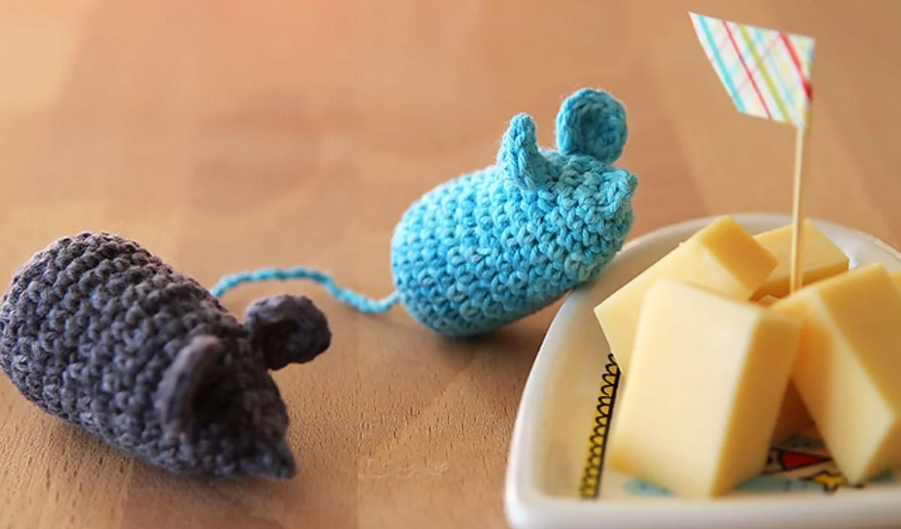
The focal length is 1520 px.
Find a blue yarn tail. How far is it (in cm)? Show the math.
Position in the image: (312, 276)
Edges: (222, 277), (397, 301)
Size in pixels = √((397 - 222)² + (301 - 277)²) = 177 px
Physical size ≈ 4.4 cm
Depth = focal length × physical size / size in pixels = 1520 × 4.4 / 177 = 37.8 cm
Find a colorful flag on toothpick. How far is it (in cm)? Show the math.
Position in the image: (766, 89)
Edges: (745, 26), (799, 285)
Size in pixels = √((799 - 745)² + (285 - 26)²) = 265 px
Physical size ≈ 5.2 cm
Depth = focal length × physical size / size in pixels = 1520 × 5.2 / 265 = 29.8 cm
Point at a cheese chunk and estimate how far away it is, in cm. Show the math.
Position in the image: (701, 389)
Edges: (666, 488), (733, 299)
Size in pixels = √((733 - 666)² + (488 - 299)²) = 201 px
Physical size ≈ 3.8 cm
Depth = focal length × physical size / size in pixels = 1520 × 3.8 / 201 = 28.7 cm
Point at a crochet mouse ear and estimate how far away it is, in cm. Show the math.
Position in the image: (185, 380)
Edges: (163, 426), (207, 334)
Size in pixels = √((207 - 163)² + (426 - 334)²) = 102 px
Physical size ≈ 1.9 cm
Depth = focal length × physical size / size in pixels = 1520 × 1.9 / 102 = 28.3 cm
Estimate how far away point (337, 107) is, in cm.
46.4
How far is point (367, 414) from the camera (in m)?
0.341
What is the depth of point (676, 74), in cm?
47.7
